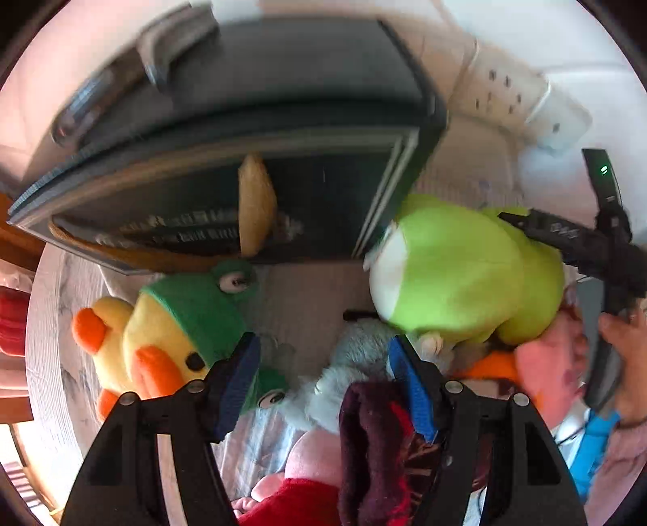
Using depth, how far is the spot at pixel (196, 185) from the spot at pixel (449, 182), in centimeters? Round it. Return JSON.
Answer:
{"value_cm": 26}
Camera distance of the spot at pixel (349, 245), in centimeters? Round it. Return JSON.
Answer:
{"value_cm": 18}
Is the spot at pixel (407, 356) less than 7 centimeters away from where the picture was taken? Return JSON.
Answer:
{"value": false}
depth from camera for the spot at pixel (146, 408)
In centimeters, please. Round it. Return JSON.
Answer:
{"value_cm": 6}
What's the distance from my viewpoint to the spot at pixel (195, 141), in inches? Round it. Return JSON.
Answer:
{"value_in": 3}
